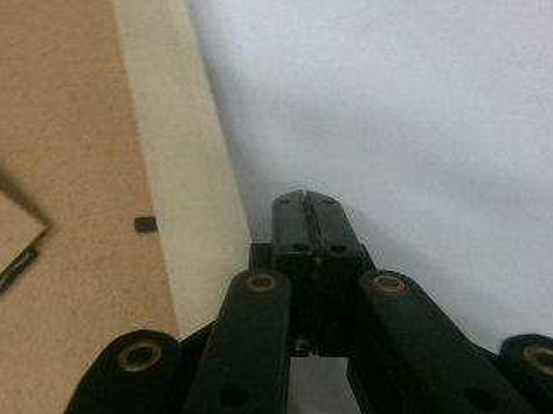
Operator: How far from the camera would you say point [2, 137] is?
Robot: ~15.2 cm
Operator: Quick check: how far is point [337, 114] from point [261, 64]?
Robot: ~3.8 cm
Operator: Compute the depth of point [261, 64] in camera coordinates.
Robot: ~15.4 cm
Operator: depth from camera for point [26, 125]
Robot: ~15.4 cm
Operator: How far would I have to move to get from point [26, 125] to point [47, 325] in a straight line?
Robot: ~8.5 cm
